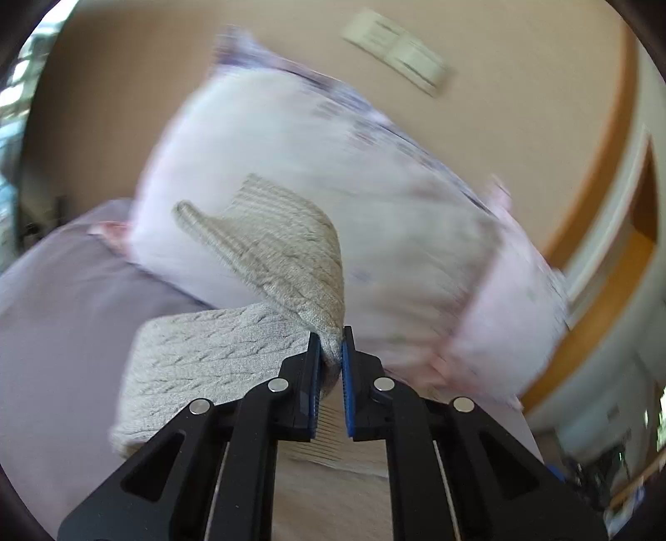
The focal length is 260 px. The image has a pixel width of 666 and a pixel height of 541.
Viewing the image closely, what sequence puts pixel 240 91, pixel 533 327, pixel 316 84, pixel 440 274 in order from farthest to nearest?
pixel 533 327 > pixel 440 274 > pixel 316 84 > pixel 240 91

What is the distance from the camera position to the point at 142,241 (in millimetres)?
268

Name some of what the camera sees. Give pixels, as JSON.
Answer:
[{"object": "sweater", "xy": [291, 258]}]

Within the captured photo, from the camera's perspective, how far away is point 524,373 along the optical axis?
0.46m

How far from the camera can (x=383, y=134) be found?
0.944 feet

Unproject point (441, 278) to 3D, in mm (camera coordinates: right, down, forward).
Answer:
(157, 7, 345)

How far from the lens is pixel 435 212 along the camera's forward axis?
313 mm

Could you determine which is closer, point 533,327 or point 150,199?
point 150,199

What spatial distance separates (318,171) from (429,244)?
0.17 metres

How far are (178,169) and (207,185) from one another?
5.0 cm

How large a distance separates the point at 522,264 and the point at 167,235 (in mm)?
600

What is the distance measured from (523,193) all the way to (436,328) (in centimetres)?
37.1

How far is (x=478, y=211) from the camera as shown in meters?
0.34

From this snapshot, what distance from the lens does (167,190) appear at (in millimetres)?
247

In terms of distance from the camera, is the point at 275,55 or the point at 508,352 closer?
the point at 275,55

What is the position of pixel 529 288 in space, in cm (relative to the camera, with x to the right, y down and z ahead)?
(40.0, 3.1, 40.9)

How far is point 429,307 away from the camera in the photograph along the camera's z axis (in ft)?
1.17

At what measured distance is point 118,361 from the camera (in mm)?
165
